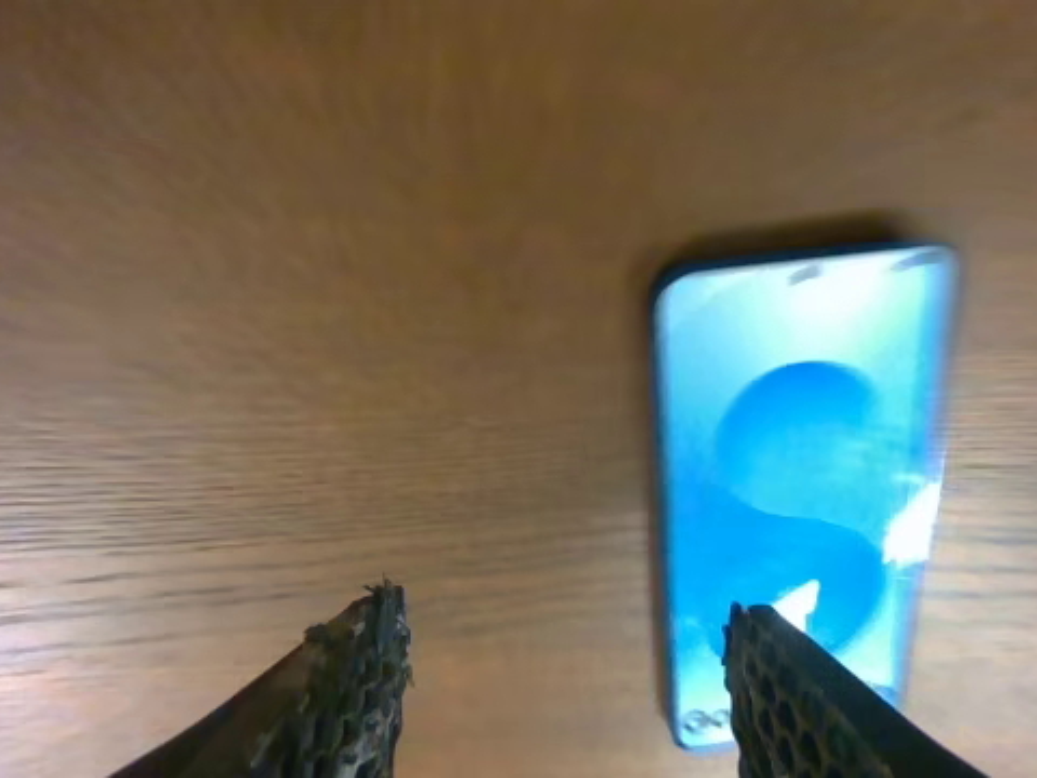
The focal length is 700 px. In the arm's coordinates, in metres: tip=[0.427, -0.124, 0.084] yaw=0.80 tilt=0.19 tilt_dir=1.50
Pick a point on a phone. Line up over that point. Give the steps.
Phone: at (802, 336)
Going straight down, the gripper lands at: (524, 405)
Error right in the picture ~ 0.070 m
Error up in the picture ~ 0.018 m
Picture right, in the arm's axes = (cos(yaw), sin(yaw)) = (cos(0.80), sin(0.80)) = (0.697, 0.717)
Picture up, in the arm's axes = (-sin(yaw), cos(yaw)) = (-0.717, 0.697)
Move = error right * picture right + error up * picture up = 0.070 * (0.697, 0.717) + 0.018 * (-0.717, 0.697) = (0.036, 0.063) m
New position = tip + move = (0.427, -0.124) + (0.036, 0.063) = (0.463, -0.061) m
Distance to move = sqrt(0.036**2 + 0.063**2) = 0.073 m
Already lined up (within 0.02 m)? 0.073 >= 0.02, so no
